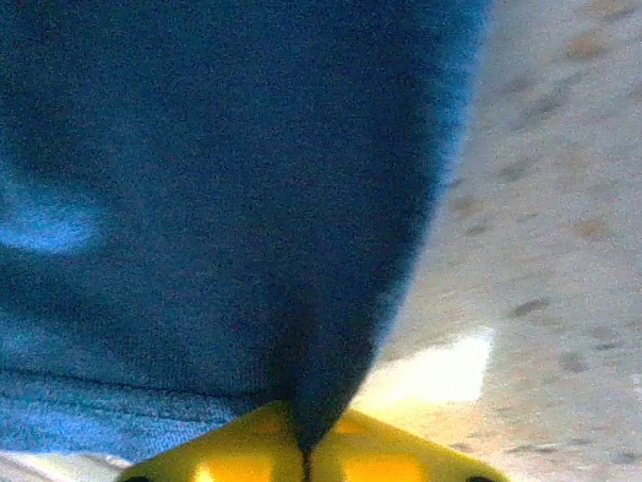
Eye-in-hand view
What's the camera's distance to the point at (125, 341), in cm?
I'd say 9.5 centimetres.
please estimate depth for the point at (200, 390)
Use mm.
That's 97 millimetres.
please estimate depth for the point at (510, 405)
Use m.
It's roughly 0.076 metres from the lens.
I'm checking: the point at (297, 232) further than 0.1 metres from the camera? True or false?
false
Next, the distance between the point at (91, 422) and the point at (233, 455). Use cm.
It's about 6.0 centimetres.
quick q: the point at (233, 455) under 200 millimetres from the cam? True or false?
true
